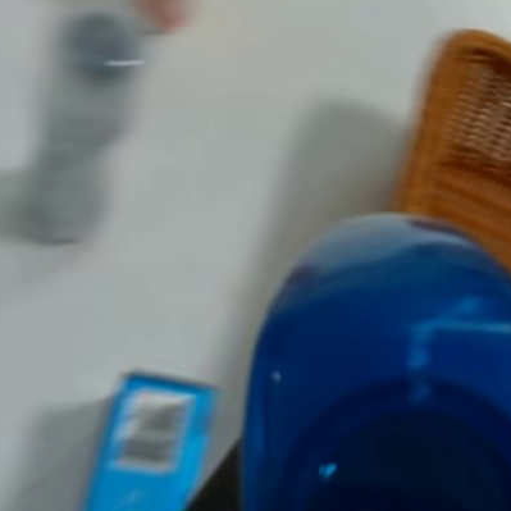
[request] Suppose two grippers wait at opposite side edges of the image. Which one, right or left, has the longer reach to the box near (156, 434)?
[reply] right
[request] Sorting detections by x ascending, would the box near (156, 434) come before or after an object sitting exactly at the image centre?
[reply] before
